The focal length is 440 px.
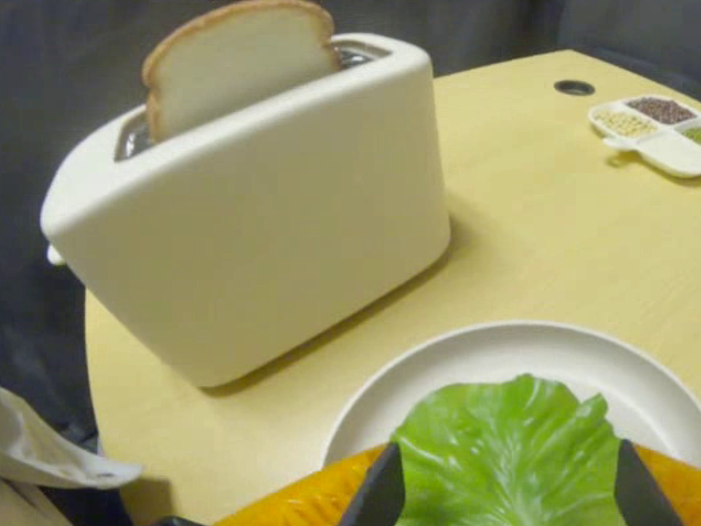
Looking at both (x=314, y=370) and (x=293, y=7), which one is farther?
(x=314, y=370)

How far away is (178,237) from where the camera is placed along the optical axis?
0.190 metres

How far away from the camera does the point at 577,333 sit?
0.209m

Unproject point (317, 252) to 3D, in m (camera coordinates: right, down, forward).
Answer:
(-0.018, -0.007, 0.239)

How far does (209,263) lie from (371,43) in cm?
15.6

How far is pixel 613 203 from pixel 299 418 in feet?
1.039

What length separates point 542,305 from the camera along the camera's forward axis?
27.1cm

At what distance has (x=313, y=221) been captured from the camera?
22.3 centimetres

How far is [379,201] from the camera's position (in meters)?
0.238

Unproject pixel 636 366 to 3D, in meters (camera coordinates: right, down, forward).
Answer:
(0.148, 0.065, 0.188)

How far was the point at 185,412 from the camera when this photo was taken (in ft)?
0.932

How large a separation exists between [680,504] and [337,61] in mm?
242

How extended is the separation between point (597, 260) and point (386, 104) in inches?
8.15

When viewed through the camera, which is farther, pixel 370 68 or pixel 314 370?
pixel 314 370

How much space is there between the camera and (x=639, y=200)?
317 millimetres

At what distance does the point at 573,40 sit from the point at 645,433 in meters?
0.814

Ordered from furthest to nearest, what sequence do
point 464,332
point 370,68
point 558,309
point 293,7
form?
point 558,309
point 464,332
point 370,68
point 293,7

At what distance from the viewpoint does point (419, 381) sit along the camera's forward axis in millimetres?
228

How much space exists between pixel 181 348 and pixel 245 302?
5.2 cm

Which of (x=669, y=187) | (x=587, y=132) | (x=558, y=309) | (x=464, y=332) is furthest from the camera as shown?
(x=587, y=132)

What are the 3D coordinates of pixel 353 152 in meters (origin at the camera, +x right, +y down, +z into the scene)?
(-0.002, -0.060, 0.206)

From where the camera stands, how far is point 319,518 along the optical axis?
0.315ft

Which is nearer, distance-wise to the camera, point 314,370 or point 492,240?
point 314,370
